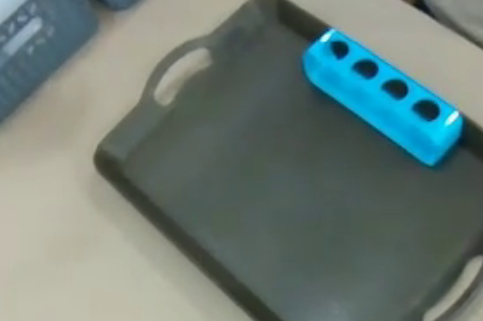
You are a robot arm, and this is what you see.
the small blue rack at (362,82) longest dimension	17.3 cm
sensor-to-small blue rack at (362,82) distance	60.1 cm
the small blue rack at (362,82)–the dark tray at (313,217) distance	14.1 cm
